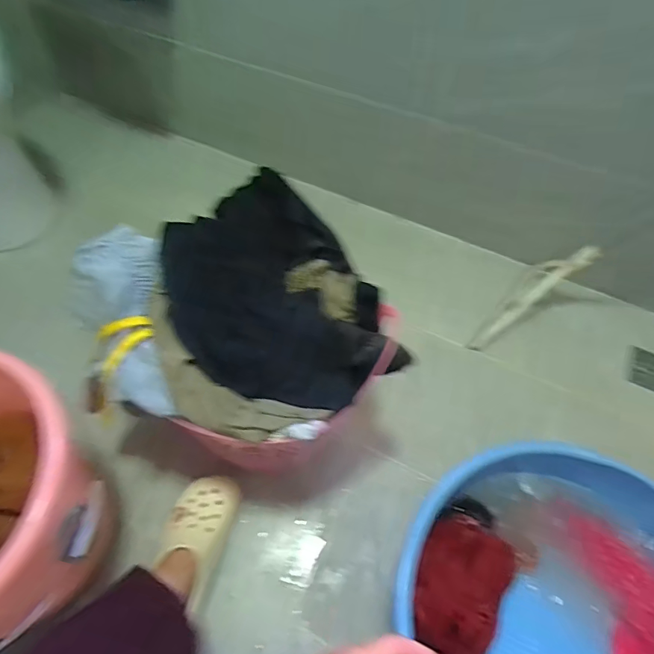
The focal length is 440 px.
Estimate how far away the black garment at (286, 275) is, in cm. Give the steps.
Opposite edges: (195, 218), (344, 407)
Actual size ≈ 34.6 cm
Size in the image = sqrt((344 - 195)^2 + (407 - 218)^2) = 241 px
Depth = focal length * actual size / size in the image = 440 * 34.6 / 241 = 63.2 cm
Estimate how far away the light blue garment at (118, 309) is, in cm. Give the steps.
Opposite edges: (121, 225), (139, 410)
Actual size ≈ 23.8 cm
Size in the image = sqrt((139 - 121)^2 + (410 - 225)^2) = 186 px
Depth = focal length * actual size / size in the image = 440 * 23.8 / 186 = 56.3 cm
